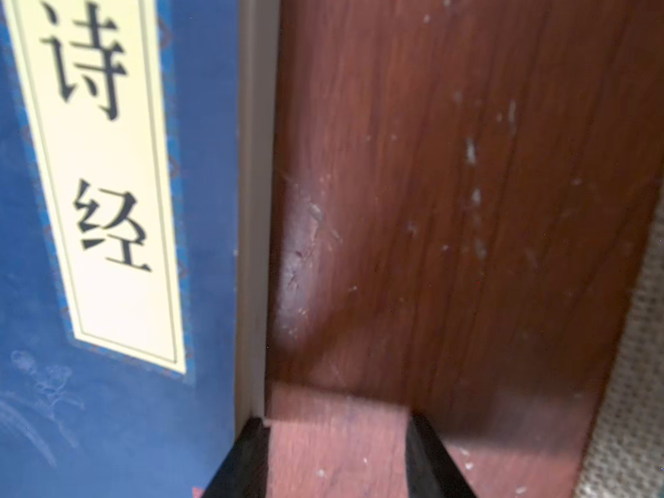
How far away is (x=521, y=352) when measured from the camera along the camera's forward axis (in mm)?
80

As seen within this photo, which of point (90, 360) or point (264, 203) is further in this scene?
point (90, 360)

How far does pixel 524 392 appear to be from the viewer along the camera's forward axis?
0.084m

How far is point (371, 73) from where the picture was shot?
0.206 ft

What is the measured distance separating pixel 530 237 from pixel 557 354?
27 mm

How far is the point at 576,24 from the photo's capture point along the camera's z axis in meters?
0.055

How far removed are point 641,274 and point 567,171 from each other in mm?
25

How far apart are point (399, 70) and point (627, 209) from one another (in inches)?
1.86

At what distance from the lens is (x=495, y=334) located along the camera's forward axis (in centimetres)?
7.9

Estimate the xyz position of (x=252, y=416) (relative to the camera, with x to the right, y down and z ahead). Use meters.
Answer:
(-0.021, 0.041, 0.100)

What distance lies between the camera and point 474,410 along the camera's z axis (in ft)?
0.291

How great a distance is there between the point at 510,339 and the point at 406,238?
0.104 feet

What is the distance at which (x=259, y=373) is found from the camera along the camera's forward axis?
0.095 metres

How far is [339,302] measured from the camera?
0.272 feet

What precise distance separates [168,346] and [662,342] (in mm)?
109

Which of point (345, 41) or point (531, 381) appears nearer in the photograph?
point (345, 41)

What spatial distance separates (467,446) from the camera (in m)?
0.094

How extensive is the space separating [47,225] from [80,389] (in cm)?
4.7

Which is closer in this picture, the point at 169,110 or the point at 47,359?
the point at 169,110

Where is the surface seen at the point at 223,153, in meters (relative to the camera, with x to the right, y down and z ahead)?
(-0.021, -0.017, 0.071)

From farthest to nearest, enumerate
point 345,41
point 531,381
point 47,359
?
point 47,359, point 531,381, point 345,41

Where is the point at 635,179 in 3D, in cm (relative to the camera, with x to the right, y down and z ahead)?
(5.3, -1.1, 6.2)

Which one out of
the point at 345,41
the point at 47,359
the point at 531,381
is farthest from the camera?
the point at 47,359
